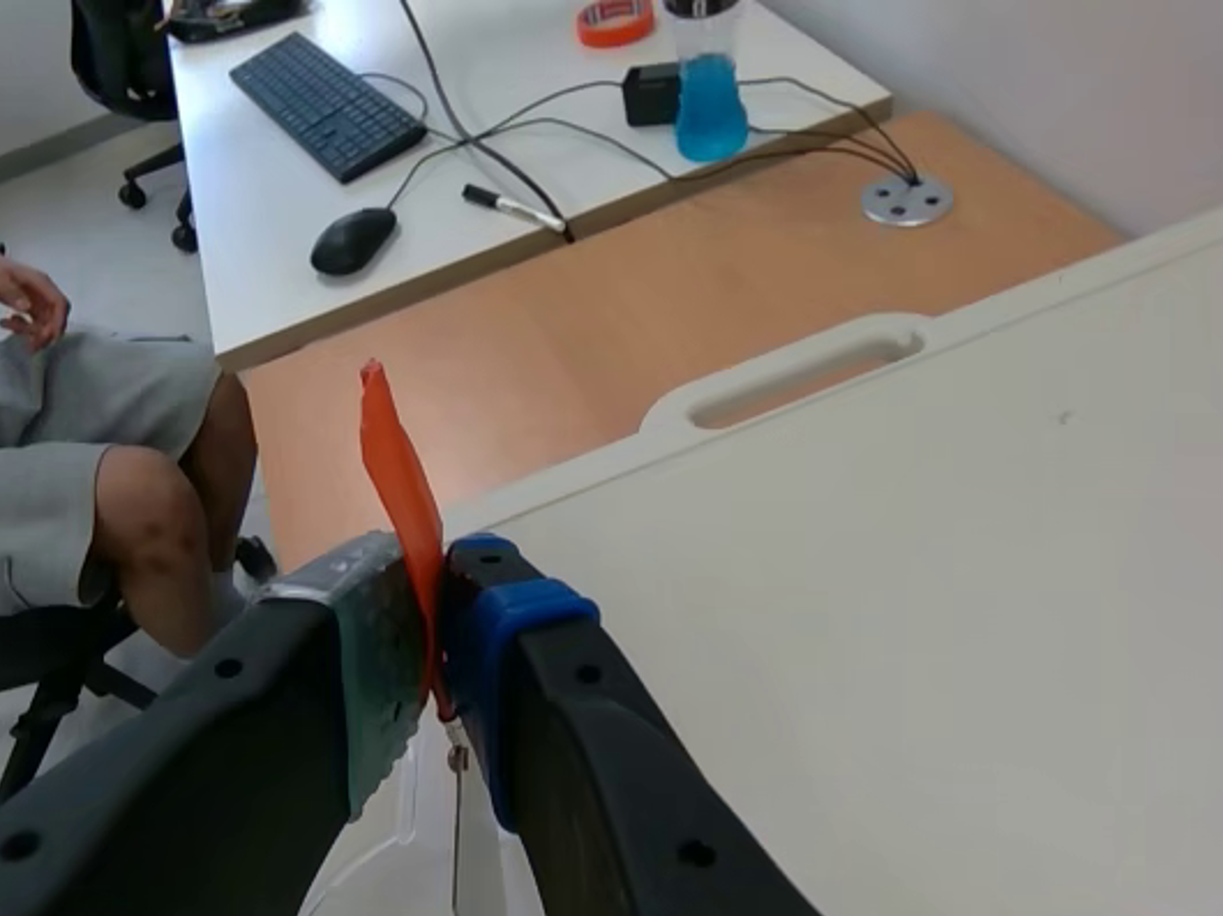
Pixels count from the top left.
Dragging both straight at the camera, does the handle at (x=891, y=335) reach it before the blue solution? Yes.
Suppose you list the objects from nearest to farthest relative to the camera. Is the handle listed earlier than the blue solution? Yes.
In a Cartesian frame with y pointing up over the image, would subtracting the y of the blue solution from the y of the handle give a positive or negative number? Negative.
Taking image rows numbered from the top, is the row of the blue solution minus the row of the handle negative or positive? Negative.
